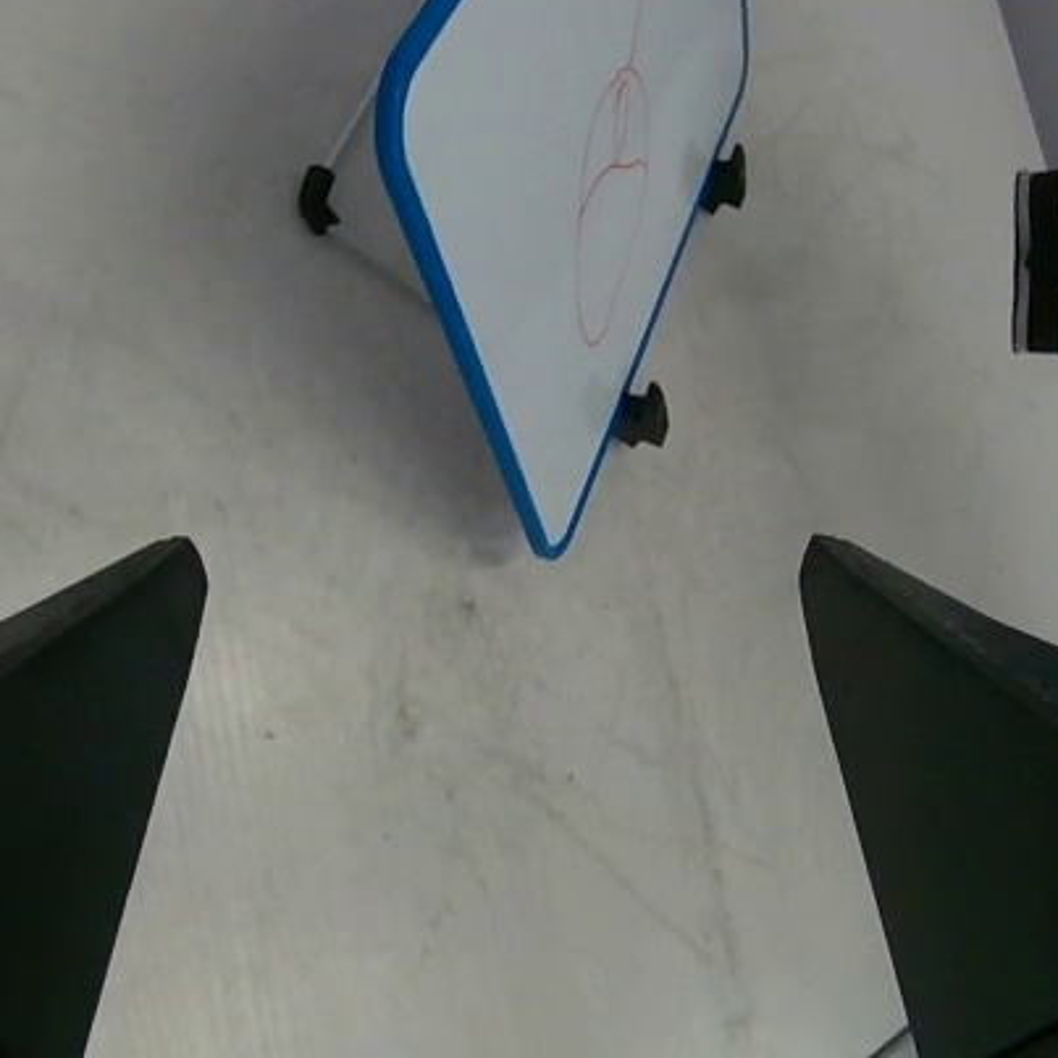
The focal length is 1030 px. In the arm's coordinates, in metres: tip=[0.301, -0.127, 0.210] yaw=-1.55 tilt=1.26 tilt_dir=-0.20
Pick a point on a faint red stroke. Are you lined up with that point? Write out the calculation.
Faint red stroke: pixel (623, 87)
Where the gripper would land if it went straight down: (120, 669)
Gap right in the image ≈ 0.125 m
Gap up in the image ≈ 0.201 m
Image right, in the arm's axes = (cos(yaw), sin(yaw)) = (cos(-1.55), sin(-1.55)) = (0.021, -1.000)
Image up, in the arm's axes = (-sin(yaw), cos(yaw)) = (1.000, 0.021)
Move = gap right * image right + gap up * image up = 0.125 * (0.021, -1.000) + 0.201 * (1.000, 0.021) = (0.204, -0.121) m
New position = tip + move = (0.301, -0.127) + (0.204, -0.121) = (0.505, -0.248) m
Distance to move = sqrt(0.204^2 + (-0.121)^2) = 0.237 m
Lined up (within 0.02 m)? 0.237 >= 0.02, so no
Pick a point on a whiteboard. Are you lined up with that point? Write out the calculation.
Whiteboard: pixel (560, 101)
Where the gripper would land if it went straight down: (120, 669)
Gap right in the image ≈ 0.081 m
Gap up in the image ≈ 0.166 m
Image right, in the arm's axes = (cos(yaw), sin(yaw)) = (cos(-1.55), sin(-1.55)) = (0.021, -1.000)
Image up, in the arm's axes = (-sin(yaw), cos(yaw)) = (1.000, 0.021)
Move = gap right * image right + gap up * image up = 0.081 * (0.021, -1.000) + 0.166 * (1.000, 0.021) = (0.168, -0.078) m
New position = tip + move = (0.301, -0.127) + (0.168, -0.078) = (0.469, -0.205) m
Distance to move = sqrt(0.168^2 + (-0.078)^2) = 0.185 m
Lined up (within 0.02 m)? 0.185 >= 0.02, so no
